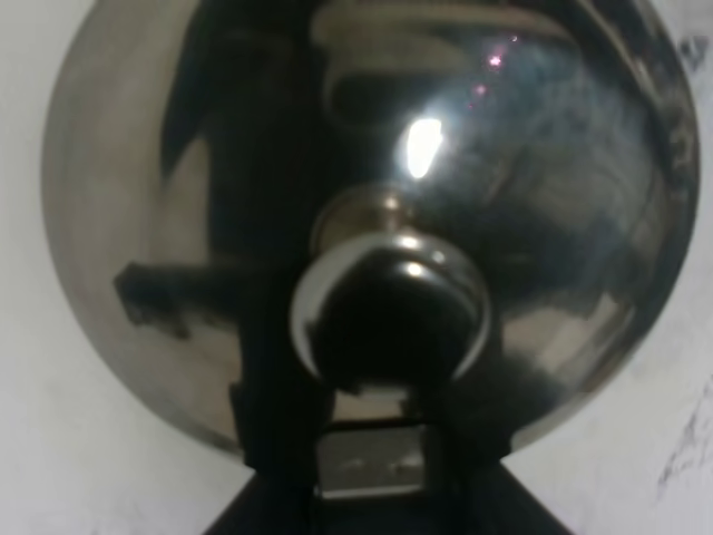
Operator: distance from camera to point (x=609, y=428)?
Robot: Approx. 21.8 cm
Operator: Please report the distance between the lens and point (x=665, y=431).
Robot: Approx. 21.4 cm
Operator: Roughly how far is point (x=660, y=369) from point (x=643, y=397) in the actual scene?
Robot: Approx. 1.0 cm
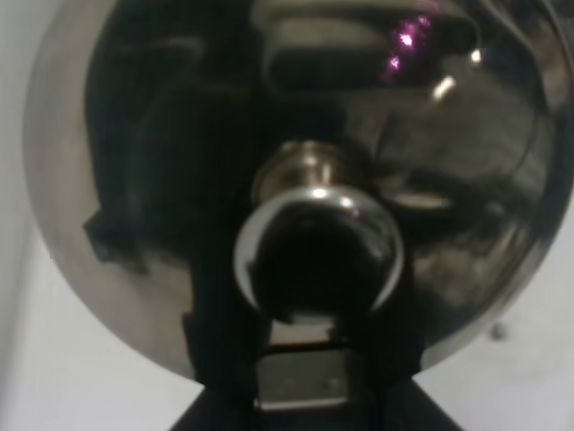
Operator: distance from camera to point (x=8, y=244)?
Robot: Approx. 46.1 cm
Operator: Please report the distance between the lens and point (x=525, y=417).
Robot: Approx. 26.0 cm
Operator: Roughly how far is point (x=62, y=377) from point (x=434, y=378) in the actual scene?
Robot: Approx. 29.2 cm
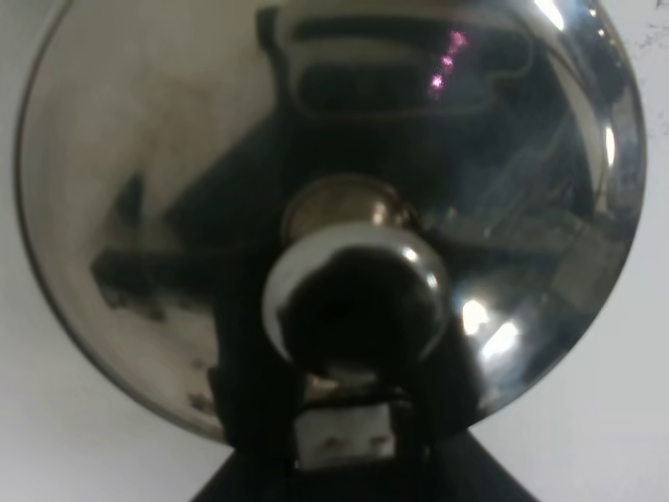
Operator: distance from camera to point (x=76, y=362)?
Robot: Approx. 19.2 cm
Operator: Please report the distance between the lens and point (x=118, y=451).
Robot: Approx. 20.9 cm
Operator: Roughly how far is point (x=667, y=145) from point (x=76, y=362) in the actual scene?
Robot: Approx. 17.6 cm
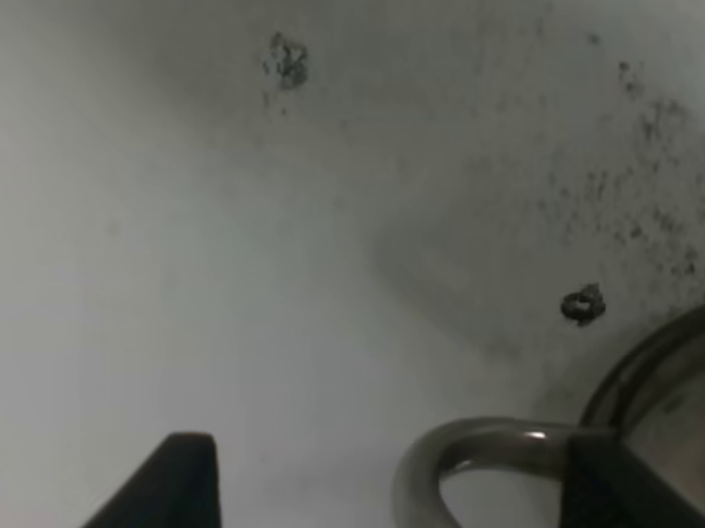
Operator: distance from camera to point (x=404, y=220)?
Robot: Approx. 18.9 cm
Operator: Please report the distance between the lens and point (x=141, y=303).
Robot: Approx. 21.3 cm
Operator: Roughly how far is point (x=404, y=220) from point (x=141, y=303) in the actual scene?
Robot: Approx. 6.3 cm
